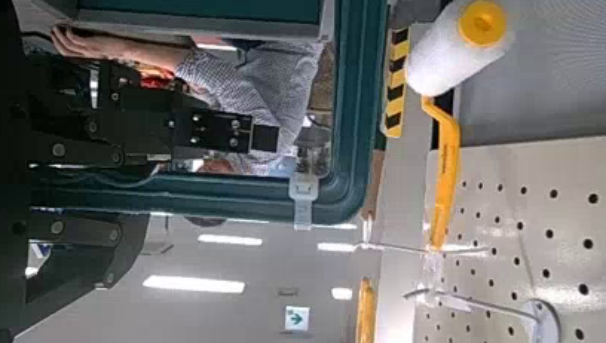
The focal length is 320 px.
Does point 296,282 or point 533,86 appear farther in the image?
point 296,282

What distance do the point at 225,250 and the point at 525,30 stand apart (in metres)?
3.717

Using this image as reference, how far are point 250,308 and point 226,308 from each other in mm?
241

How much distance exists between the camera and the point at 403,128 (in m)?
2.147

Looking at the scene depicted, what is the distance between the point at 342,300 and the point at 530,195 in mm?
3353

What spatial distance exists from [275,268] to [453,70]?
3.562 m

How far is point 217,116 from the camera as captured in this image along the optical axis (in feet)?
0.691

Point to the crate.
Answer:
(352, 98)

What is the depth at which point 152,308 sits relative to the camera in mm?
3244

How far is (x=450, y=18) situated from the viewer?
0.185 metres

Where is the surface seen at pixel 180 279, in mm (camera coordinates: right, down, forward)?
(-1336, 1186, 3474)

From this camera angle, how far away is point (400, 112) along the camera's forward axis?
2154 mm

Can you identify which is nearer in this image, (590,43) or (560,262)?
(560,262)

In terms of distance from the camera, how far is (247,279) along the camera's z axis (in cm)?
345.7

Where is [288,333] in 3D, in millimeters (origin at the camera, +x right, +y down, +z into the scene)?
(-139, 1592, 3123)

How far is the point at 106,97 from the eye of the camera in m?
0.254

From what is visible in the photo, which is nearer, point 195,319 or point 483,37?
point 483,37

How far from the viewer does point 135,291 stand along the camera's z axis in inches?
132.29
